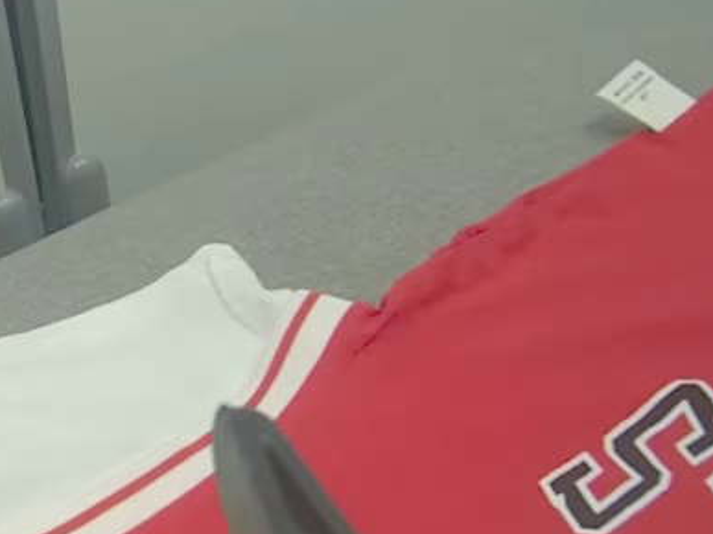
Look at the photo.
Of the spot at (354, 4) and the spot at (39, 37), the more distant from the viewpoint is the spot at (354, 4).
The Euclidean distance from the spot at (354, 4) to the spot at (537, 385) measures 62.1 centimetres.
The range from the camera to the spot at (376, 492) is 25.2 centimetres.
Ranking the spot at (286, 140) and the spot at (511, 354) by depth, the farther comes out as the spot at (286, 140).
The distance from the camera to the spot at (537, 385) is 29.2 centimetres.
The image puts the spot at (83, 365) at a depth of 29.5 centimetres.
